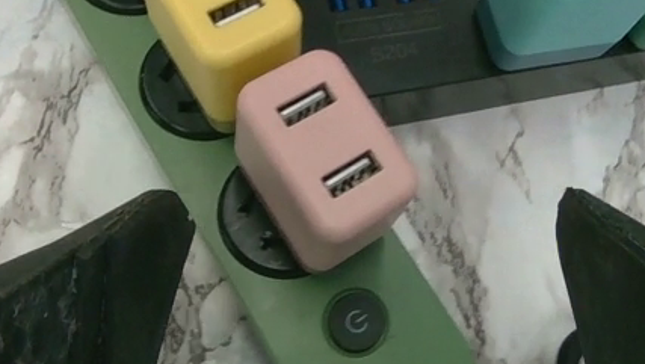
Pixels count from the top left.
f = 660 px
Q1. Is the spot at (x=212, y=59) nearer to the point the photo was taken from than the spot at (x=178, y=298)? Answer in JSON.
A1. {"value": true}

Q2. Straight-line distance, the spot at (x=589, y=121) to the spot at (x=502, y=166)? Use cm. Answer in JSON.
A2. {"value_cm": 4.0}

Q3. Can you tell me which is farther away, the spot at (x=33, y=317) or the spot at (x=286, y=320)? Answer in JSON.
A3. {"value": "spot at (x=286, y=320)"}

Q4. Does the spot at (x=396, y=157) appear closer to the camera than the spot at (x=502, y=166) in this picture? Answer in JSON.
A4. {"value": true}

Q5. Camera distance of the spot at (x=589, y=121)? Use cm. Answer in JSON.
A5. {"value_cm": 23.1}

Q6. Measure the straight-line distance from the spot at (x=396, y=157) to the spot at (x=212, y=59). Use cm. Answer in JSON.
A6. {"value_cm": 4.5}

